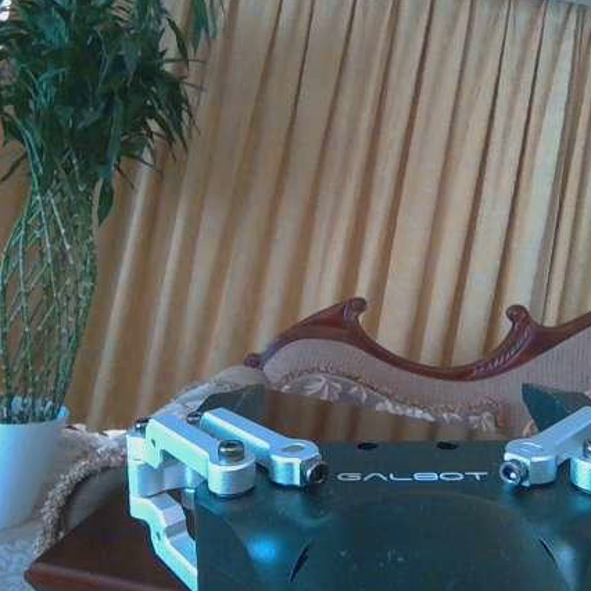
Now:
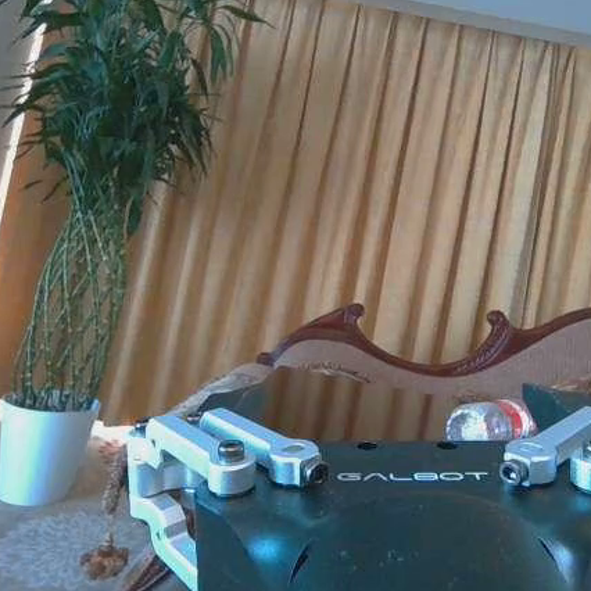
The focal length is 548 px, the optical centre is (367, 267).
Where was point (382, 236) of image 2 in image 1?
[387, 222]
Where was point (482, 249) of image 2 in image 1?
[498, 235]
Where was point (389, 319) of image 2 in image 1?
[394, 316]
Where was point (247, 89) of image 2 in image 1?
[236, 59]
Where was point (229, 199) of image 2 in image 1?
[217, 181]
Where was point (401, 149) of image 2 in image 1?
[408, 125]
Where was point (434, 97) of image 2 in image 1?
[445, 67]
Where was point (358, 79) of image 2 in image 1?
[360, 47]
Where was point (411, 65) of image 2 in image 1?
[419, 31]
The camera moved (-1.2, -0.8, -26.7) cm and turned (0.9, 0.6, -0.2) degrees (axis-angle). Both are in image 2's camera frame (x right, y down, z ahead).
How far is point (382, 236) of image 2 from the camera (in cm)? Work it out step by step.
Match in image 1: (387, 222)
Lens distortion: small
Corrected for the turn = (387, 222) rotated by (-0.9, -0.6, 0.2) degrees = (381, 231)
Shift in y = 231 - 236 = -5 px, too small to triangulate
Estimated depth ~ 270.5 cm
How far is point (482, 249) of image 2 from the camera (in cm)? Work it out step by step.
Match in image 1: (498, 235)
Lens distortion: small
Corrected for the turn = (498, 235) rotated by (-0.9, -0.6, 0.2) degrees = (492, 244)
Shift in x = 492 - 482 = 10 px
Pixels from centre = 492 - 367 = 125 px
Depth = (focal length * move right - pixels from centre * move ahead) / shift = (548 * (-1.2) - 125 * (-26.7)) / 10 = (-657.6 - (-3337.5)) / 10 = 2679.9 / 10 = 268.0 cm
